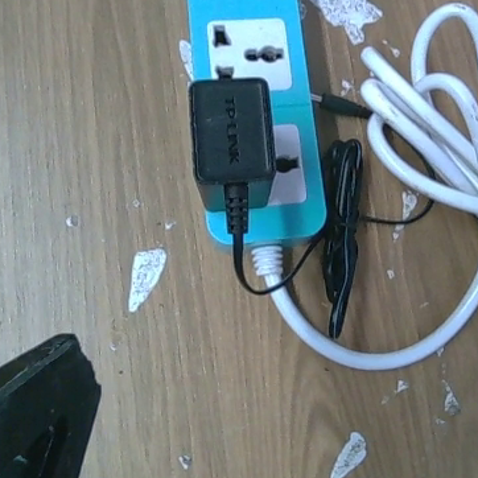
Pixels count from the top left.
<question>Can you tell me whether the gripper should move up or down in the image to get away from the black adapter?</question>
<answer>Down.</answer>
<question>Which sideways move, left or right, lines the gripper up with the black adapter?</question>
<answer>Left.</answer>
